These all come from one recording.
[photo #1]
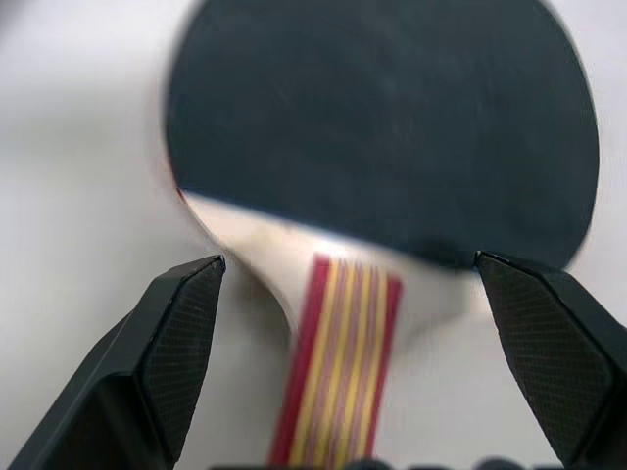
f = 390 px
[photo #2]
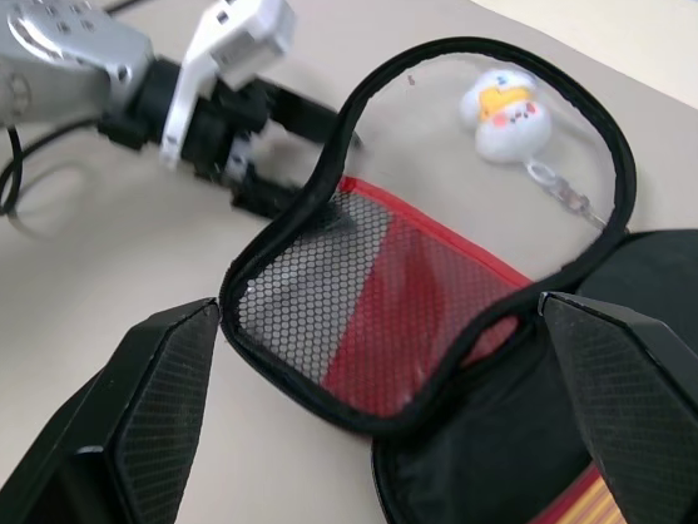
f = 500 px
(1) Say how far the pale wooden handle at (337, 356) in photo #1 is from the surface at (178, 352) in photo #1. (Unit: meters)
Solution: 0.044 m
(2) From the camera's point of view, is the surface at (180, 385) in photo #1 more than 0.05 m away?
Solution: Yes
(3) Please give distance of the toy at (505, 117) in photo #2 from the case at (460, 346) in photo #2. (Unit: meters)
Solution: 0.173 m
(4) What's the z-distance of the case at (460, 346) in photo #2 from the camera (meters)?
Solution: 0.240 m
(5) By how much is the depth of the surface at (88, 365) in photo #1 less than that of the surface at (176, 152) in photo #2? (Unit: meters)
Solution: 0.204 m
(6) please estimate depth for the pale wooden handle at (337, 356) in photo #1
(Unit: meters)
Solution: 0.100 m
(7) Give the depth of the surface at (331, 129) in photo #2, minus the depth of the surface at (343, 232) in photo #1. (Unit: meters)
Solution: 0.199 m
